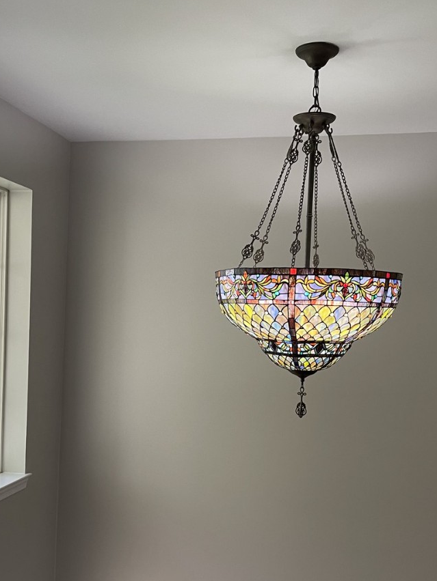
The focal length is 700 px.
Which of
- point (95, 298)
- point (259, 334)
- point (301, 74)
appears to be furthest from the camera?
point (95, 298)

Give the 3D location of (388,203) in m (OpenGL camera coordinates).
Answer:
(0.74, 0.38, -3.15)

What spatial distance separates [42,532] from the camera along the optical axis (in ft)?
10.5

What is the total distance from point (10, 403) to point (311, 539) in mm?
1490

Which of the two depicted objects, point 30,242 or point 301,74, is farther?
point 30,242

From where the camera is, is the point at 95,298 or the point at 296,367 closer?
the point at 296,367

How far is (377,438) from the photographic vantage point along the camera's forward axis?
3.10 meters

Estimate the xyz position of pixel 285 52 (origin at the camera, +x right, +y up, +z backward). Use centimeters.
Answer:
(20, 73, -222)

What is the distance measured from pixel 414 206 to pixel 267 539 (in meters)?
1.64

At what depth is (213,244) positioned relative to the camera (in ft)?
10.8

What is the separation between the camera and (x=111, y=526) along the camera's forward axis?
3315 millimetres

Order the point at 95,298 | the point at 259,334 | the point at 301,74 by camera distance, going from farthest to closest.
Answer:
the point at 95,298, the point at 301,74, the point at 259,334

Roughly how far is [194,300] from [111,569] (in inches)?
54.2

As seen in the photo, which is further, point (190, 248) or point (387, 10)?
point (190, 248)

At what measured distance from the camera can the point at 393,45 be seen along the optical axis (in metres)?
2.15

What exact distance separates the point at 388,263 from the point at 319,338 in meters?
1.51

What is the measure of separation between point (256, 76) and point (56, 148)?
4.01ft

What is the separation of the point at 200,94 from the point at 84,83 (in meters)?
0.42

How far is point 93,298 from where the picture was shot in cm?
340

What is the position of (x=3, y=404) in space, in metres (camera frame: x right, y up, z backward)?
(-0.96, -0.51, -3.04)

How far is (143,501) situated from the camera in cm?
329

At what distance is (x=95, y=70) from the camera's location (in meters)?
2.41

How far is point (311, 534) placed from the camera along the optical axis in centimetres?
314
